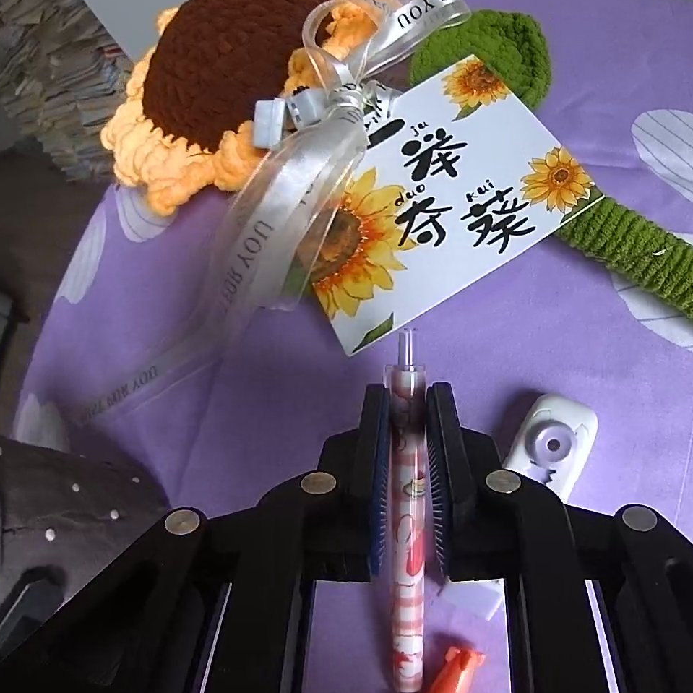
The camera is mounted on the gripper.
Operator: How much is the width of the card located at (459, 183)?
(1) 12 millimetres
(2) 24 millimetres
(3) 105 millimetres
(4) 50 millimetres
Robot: 3
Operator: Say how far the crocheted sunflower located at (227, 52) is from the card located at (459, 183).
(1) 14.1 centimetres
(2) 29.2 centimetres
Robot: 1
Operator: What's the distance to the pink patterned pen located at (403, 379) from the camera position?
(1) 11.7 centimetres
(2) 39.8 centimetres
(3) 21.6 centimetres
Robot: 1
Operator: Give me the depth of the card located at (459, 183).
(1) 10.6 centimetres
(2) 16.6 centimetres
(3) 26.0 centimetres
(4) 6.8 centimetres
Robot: 2
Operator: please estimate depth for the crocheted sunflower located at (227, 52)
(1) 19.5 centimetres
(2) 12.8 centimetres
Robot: 1
